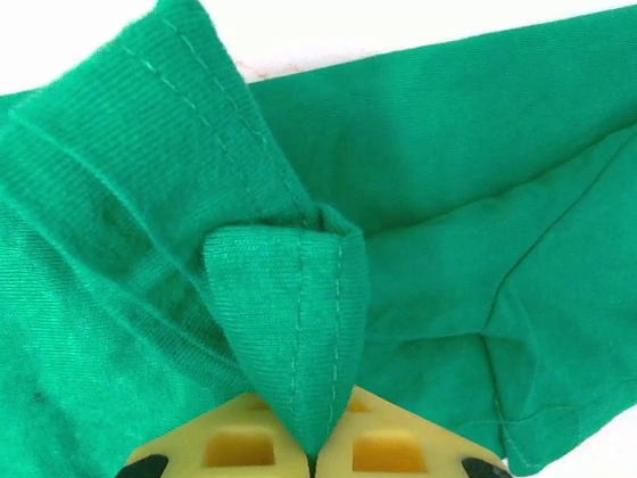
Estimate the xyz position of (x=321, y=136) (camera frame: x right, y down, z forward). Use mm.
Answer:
(1, -32, 141)

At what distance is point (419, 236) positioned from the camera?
148 mm

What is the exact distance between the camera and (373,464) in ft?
0.236

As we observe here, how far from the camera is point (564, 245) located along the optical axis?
0.160 meters

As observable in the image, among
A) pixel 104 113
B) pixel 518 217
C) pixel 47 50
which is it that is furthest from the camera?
pixel 518 217

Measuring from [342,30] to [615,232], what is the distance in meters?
0.123

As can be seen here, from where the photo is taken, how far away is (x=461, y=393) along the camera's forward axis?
16.1 cm

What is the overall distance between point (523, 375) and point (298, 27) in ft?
0.455

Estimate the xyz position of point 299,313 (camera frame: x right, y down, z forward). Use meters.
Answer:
(-0.003, 0.011, 0.065)

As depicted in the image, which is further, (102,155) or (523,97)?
(523,97)

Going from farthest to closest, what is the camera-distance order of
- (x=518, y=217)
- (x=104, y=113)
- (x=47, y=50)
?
(x=518, y=217)
(x=47, y=50)
(x=104, y=113)

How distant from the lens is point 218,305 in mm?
69

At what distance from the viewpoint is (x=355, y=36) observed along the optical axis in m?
0.141

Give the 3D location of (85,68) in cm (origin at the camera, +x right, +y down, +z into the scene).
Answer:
(-3.2, -2.4, 6.1)

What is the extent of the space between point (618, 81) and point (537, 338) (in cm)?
10.0

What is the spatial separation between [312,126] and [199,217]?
0.252 ft

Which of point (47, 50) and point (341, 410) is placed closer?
point (341, 410)

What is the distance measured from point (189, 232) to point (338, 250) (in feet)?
0.082

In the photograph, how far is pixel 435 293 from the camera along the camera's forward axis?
0.147m

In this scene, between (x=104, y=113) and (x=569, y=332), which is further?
(x=569, y=332)

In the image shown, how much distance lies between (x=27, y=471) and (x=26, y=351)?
0.038m

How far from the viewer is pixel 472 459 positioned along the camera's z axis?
2.49 inches

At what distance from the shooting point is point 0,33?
0.115 metres
